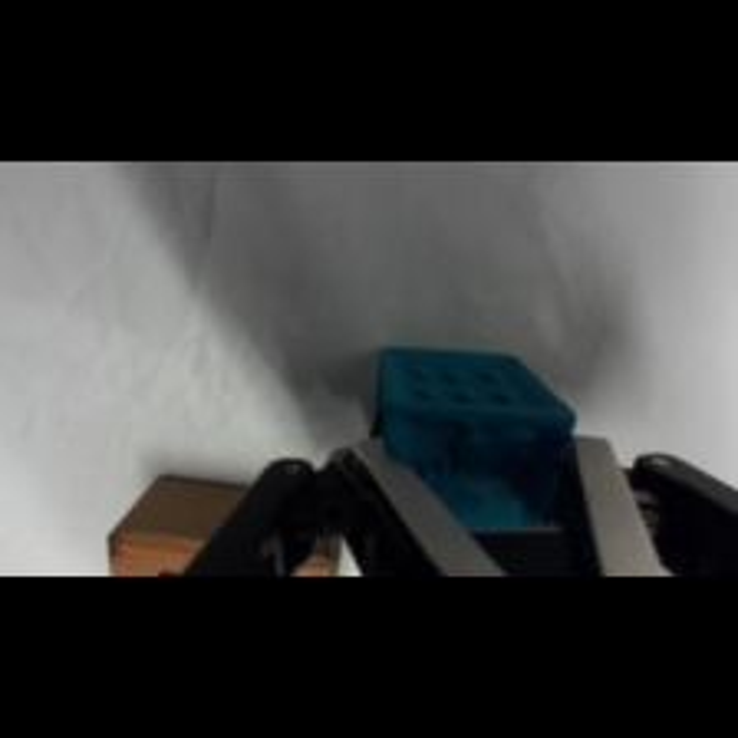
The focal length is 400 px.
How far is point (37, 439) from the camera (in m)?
0.174
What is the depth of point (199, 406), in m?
0.166
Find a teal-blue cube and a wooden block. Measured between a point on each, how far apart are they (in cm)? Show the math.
Teal-blue cube: at (485, 433), depth ~ 10.9 cm
Wooden block: at (176, 518), depth ~ 15.6 cm
Difference across the image ~ 11.5 cm
Depth difference = 15.6 - 10.9 = 4.7 cm
Total distance = sqrt(difference across the image**2 + depth difference**2) = sqrt(11.5**2 + 4.7**2) = 12.4 cm
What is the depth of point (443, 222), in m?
0.139
